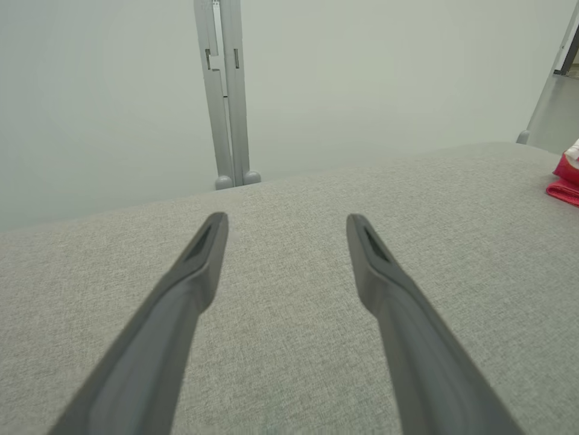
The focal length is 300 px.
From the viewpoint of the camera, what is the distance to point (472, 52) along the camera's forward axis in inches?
29.34

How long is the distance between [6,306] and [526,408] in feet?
1.188

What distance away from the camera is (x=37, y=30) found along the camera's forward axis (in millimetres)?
421

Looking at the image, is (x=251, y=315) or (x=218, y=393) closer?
(x=218, y=393)

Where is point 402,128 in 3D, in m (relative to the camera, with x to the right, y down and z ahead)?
(0.302, -0.239, 0.796)

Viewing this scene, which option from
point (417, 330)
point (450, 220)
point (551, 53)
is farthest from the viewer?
point (551, 53)

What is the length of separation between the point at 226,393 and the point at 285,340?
0.048 metres

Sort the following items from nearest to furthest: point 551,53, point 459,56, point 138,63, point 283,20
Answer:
point 138,63 → point 283,20 → point 459,56 → point 551,53

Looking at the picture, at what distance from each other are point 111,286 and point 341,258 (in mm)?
192

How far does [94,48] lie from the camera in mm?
462

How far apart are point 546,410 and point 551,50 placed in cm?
108.4

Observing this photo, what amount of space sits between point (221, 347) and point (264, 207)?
174 mm

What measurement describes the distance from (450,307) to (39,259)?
35.4 cm

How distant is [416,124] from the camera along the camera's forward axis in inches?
31.75

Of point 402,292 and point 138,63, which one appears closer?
point 402,292

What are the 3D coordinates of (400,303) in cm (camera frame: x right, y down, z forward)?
(2.7, 2.1, 7.4)

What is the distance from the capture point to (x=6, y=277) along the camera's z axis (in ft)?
0.791

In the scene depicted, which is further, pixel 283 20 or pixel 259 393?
pixel 283 20

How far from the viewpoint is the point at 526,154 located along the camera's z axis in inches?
19.76

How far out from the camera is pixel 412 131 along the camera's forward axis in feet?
2.678

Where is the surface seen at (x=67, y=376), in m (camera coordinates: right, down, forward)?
(-0.137, 0.098, 0.175)

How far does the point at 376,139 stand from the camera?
2.569 ft

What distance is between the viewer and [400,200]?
0.347m
